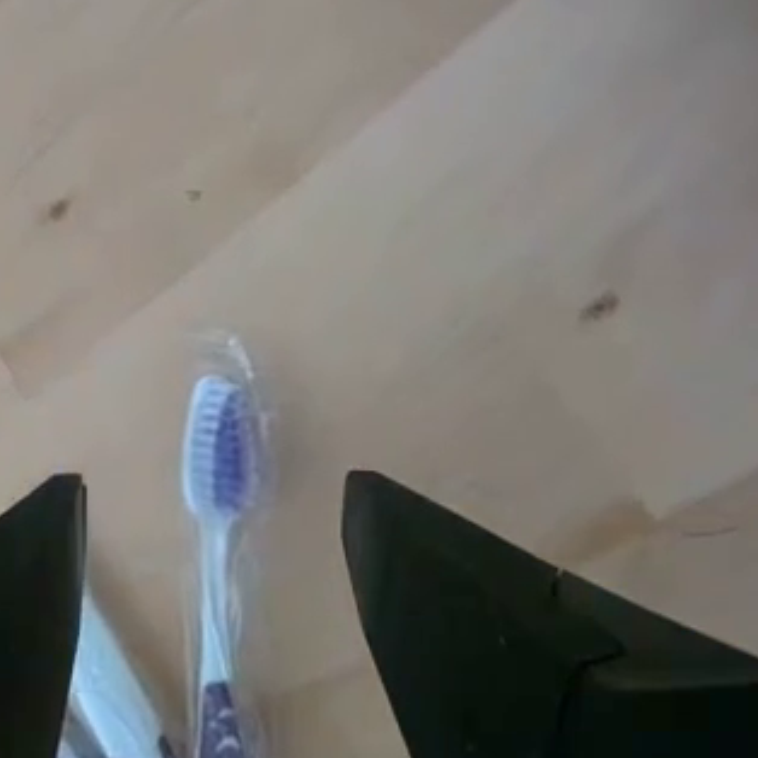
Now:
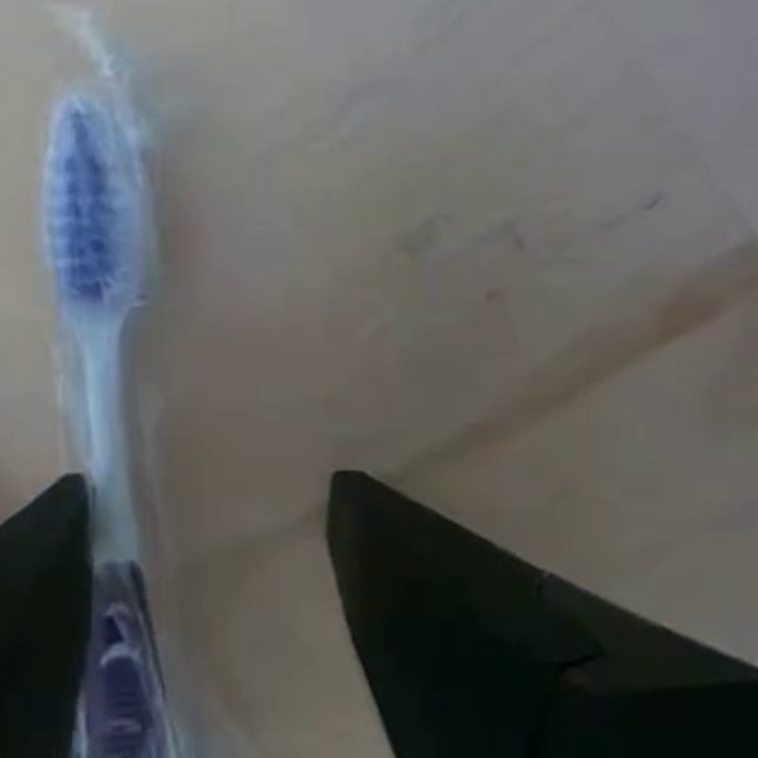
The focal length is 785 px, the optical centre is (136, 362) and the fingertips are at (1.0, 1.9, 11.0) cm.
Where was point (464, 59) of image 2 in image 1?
[449, 373]
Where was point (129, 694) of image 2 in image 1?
out of view
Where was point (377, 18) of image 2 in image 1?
[399, 346]
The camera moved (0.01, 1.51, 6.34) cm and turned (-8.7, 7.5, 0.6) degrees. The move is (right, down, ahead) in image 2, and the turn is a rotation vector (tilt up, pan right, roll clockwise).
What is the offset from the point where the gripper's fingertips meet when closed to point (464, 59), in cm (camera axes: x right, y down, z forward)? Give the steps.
In image 1: (449, 373)
Lens distortion: small
With the camera's turn undone = (449, 373) rotated by (8.7, -7.5, -0.6) degrees = (337, 252)
Shift in y = 252 − 59 = 193 px
Pixels from centre = 252 − 362 = -110 px
Depth = (focal length × move down − pixels from centre × move ahead) / shift = (785 × 1.51 − (-110) × 6.34) / 193 = (1185.35 − (-697.4)) / 193 = 1882.75 / 193 = 9.8 cm
Right of the camera = (x − centre x) × depth / focal length = (464 − 136) × 9.8 / 785 = 4.1 cm
Down from the camera = (y − centre y) × depth / focal length = (59 − 362) × 9.8 / 785 = -3.8 cm
From the fingertips = (right, down, depth) − fingertips = (4.1, -3.8, 9.8) − (1.0, 1.9, 11.0) = (3.1, -5.7, -1.2) cm
If I closed now, would that point be between the fingertips? no
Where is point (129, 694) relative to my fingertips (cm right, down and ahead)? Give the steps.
In image 1: out of view, so can't triangulate
Depth ≈ 11.1 cm
Right of the camera = (x − centre x) × depth / focal length = (129 − 136) × 11.1 / 785 = -0.1 cm
Down from the camera = (y − centre y) × depth / focal length = (694 − 362) × 11.1 / 785 = 4.7 cm
From the fingertips = (right, down, depth) − fingertips = (-0.1, 4.7, 11.1) − (1.0, 1.9, 11.0) = (-1.1, 2.8, 0.1) cm
If I closed now, would that point be between the fingertips? no
